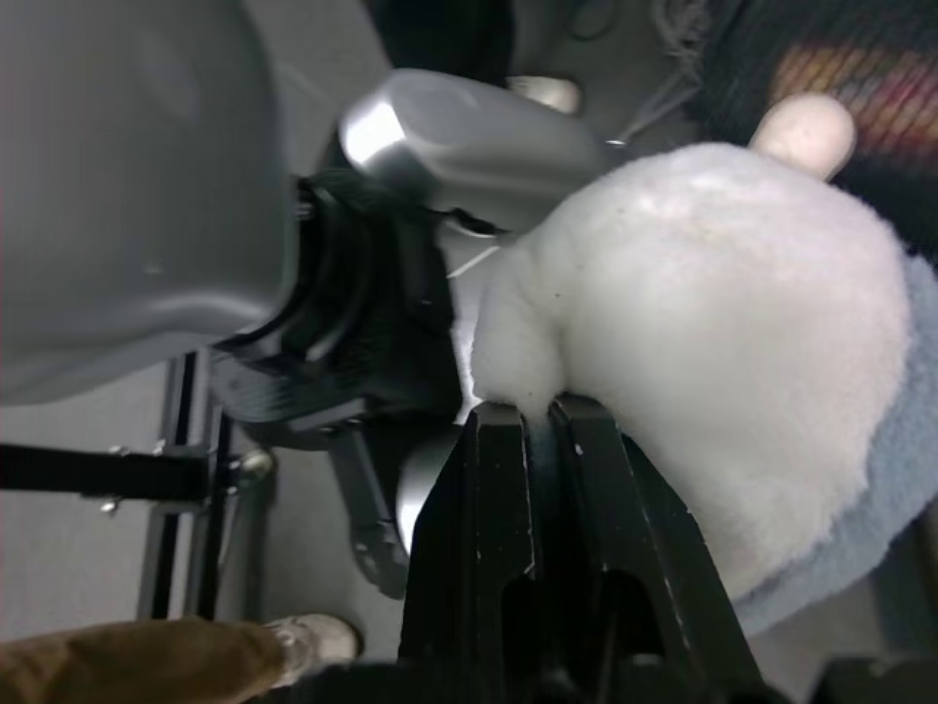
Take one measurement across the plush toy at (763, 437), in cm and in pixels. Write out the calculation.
Real size ≈ 8.6 cm
Edges: (614, 171), (847, 587)
Apparent size = √((847 - 614)² + (587 - 171)²) = 477 px
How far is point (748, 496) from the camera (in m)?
0.09
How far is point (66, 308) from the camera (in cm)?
15.5
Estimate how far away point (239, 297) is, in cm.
17.5
